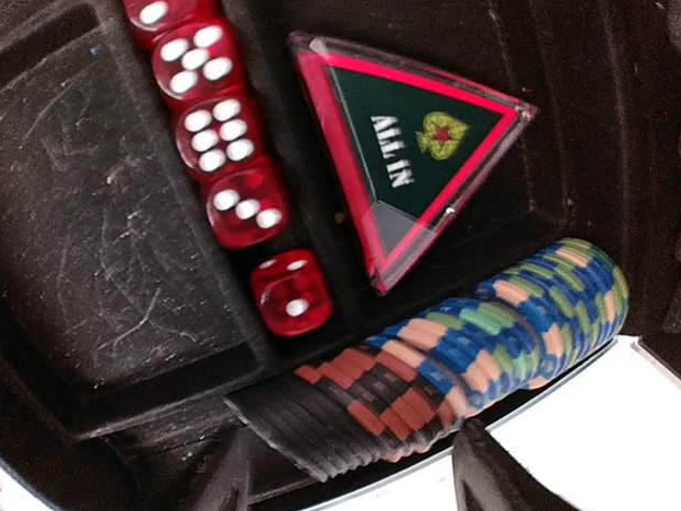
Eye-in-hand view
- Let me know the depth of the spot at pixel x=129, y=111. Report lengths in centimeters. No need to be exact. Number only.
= 7
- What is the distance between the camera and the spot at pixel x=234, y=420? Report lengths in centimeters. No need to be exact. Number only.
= 11
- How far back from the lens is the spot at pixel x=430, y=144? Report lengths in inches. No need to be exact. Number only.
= 3
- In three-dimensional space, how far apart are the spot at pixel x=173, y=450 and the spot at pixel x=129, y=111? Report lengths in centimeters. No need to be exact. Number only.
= 11
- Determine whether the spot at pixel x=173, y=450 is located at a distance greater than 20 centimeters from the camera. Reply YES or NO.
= NO
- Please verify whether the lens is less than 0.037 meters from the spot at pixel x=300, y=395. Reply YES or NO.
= NO
